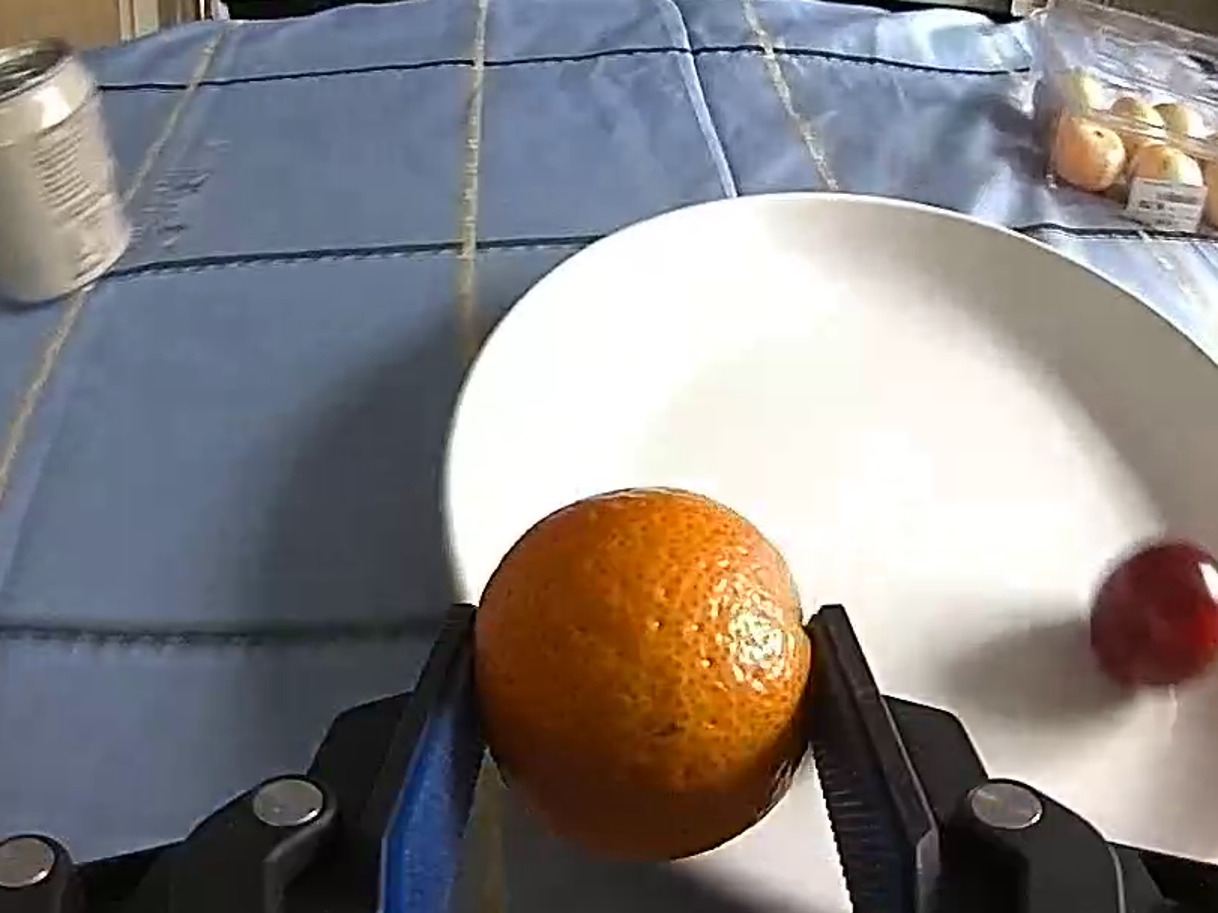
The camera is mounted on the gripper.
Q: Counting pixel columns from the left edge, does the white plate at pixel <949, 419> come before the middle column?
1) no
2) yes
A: 1) no
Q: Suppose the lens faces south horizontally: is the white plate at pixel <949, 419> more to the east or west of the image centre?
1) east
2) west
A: 2) west
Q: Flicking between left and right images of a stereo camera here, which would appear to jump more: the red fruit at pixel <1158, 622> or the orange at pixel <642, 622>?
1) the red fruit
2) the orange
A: 2) the orange
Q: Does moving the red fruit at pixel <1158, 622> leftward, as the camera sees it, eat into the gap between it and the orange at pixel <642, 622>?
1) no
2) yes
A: 2) yes
